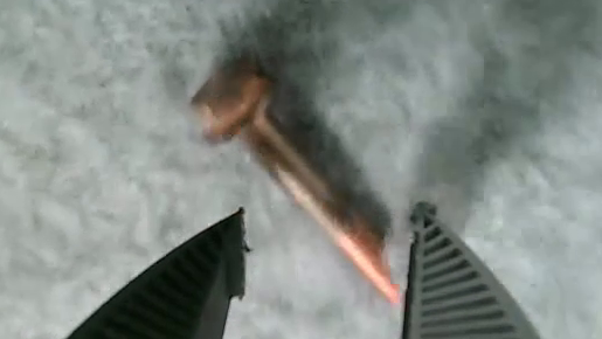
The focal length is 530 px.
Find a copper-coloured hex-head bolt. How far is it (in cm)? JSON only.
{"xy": [232, 103], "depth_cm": 12.4}
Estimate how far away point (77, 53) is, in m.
0.123
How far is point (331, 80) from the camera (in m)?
0.121
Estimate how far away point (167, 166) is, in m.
0.134
